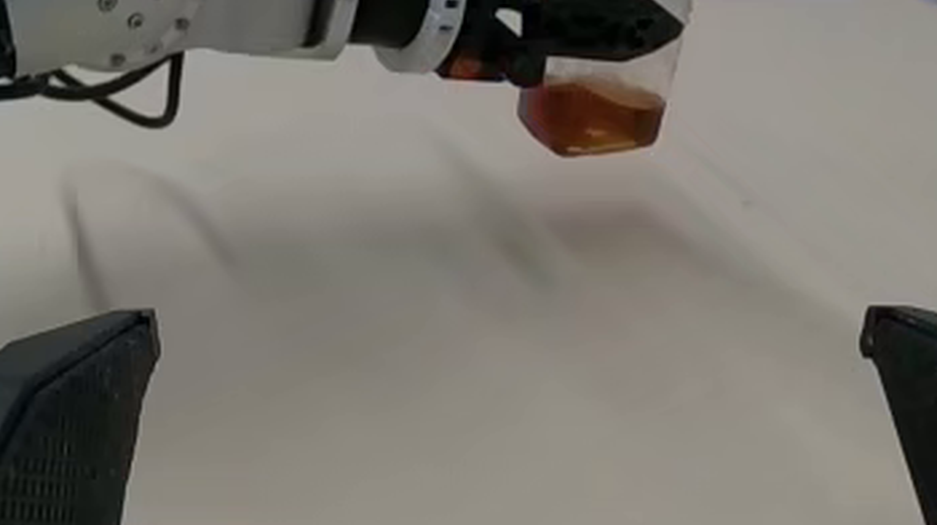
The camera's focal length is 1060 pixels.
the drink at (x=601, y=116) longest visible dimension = 5.6 cm
